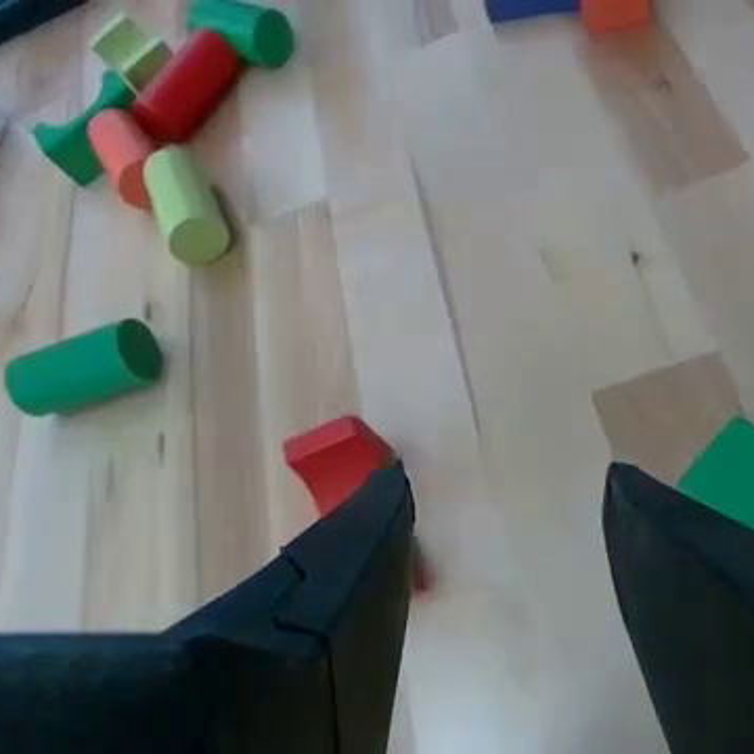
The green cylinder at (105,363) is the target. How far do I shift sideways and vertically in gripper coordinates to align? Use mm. left by 158 millimetres / down by 36 millimetres
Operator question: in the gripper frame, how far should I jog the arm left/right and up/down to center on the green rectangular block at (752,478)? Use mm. right by 82 millimetres / down by 40 millimetres
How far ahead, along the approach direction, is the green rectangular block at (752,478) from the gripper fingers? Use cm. 8.4 centimetres
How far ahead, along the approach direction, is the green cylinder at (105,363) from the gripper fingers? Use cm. 18.1 centimetres
